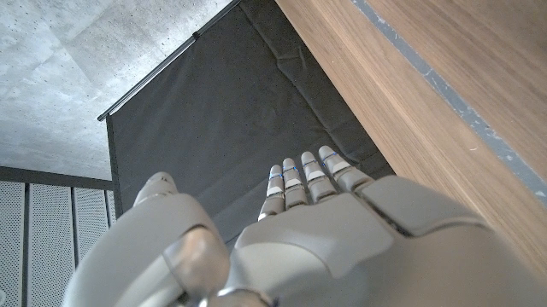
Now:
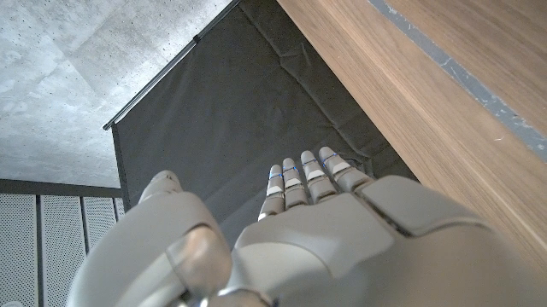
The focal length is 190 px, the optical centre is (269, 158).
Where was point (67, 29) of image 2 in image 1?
[64, 17]
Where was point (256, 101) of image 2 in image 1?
[252, 101]
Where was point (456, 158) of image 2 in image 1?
[438, 165]
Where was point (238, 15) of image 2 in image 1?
[238, 15]
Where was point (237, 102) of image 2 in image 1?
[232, 101]
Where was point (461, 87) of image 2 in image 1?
[441, 97]
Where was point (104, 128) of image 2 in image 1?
[99, 119]
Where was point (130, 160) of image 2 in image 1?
[123, 153]
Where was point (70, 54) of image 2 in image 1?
[67, 42]
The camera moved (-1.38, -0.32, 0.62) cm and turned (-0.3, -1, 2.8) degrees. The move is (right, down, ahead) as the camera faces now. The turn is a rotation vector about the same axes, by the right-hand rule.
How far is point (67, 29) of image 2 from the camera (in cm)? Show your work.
Match in image 1: (64, 17)
Lens distortion: small, but non-square pixels can throw off triangulation
Depth ≈ 66.6 cm
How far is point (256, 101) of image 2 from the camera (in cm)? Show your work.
Match in image 1: (252, 101)
Lens distortion: small
Corrected for the turn = (252, 101) rotated by (0.3, 1, -2.8) degrees = (253, 101)
Disparity in x = 253 - 256 = -3 px, too small to triangulate
Depth ≈ 62.8 cm
